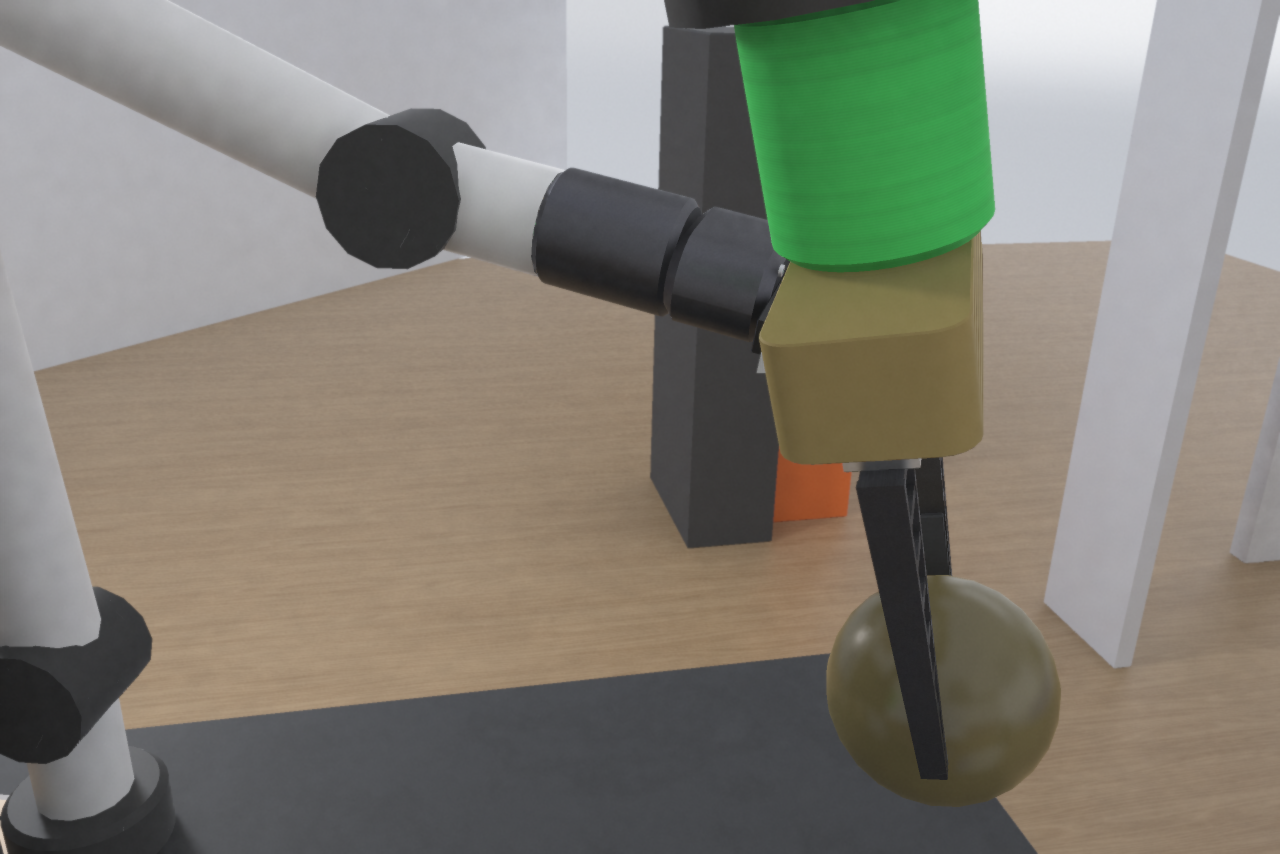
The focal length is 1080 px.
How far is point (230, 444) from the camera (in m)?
2.912
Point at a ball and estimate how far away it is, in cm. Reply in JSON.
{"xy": [976, 695], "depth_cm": 28.8}
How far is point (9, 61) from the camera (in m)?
3.148
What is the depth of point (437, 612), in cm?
215.7
